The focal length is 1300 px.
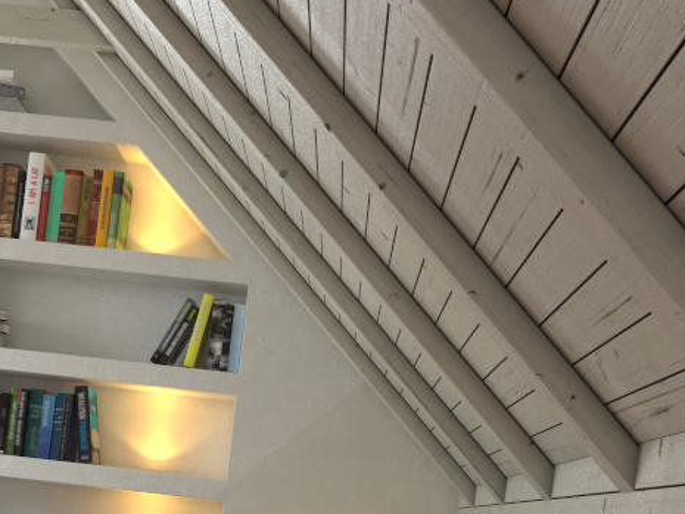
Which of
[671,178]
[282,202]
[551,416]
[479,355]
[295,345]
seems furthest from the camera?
[295,345]

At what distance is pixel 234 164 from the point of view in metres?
2.87

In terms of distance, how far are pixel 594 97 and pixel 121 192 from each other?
124 inches

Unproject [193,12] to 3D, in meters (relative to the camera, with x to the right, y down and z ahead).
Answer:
(-0.24, -0.38, 2.15)

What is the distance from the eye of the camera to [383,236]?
2054mm

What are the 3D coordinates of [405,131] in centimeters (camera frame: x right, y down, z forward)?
(7, -14, 151)

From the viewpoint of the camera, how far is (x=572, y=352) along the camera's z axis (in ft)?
5.04

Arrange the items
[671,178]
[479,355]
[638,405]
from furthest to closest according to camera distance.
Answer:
[479,355] > [638,405] > [671,178]

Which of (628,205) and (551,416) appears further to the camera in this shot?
(551,416)

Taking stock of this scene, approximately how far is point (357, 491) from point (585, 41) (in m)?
2.98

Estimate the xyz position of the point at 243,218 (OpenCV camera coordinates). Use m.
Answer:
(-0.26, -0.10, 3.46)

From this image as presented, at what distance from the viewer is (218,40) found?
6.96 feet

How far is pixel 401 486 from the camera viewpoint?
150 inches

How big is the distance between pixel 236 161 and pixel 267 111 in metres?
0.70

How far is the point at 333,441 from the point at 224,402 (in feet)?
1.38

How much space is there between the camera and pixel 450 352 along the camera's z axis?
2.18 metres

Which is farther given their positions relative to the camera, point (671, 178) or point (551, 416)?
point (551, 416)

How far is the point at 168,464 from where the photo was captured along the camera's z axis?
4010 mm

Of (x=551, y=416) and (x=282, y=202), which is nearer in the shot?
(x=551, y=416)

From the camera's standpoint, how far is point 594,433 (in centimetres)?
156

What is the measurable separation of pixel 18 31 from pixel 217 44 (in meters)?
1.52

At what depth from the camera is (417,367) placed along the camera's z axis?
8.99ft

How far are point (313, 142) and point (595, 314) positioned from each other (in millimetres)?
776
